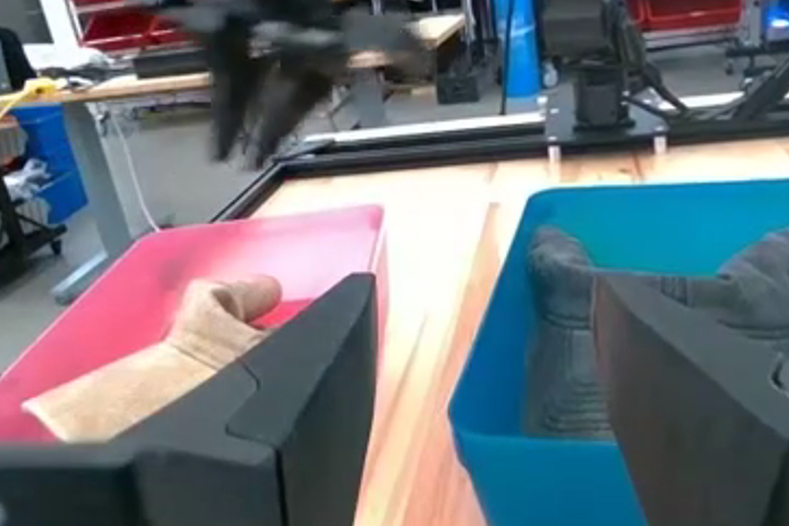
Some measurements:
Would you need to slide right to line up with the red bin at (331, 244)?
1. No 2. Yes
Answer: 1. No
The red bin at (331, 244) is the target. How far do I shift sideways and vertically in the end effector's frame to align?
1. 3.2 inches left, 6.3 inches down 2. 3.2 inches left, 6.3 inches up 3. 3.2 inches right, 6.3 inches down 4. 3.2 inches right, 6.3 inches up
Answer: 1. 3.2 inches left, 6.3 inches down
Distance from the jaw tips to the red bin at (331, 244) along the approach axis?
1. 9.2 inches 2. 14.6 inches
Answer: 2. 14.6 inches
